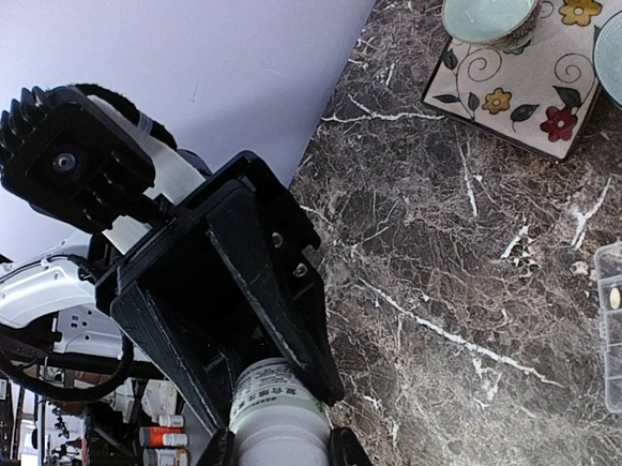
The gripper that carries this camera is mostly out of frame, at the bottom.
Q: What lateral correction lines the TCP up with the flowered placemat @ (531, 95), in centimetres? Roughly is fine.
A: 25 cm to the right
Q: how far ahead along the gripper direction is the flowered placemat
[centimetres] Roughly is fine.
A: 26 cm
Q: gripper-frame offset to the white pill bottle, in centimetres? Roughly is fine.
A: 0 cm to the left / 1 cm up / 0 cm back
Q: From the hand camera, give the flowered placemat's vertical offset from the gripper centerline. [centimetres] Roughly is fine.
A: 11 cm up
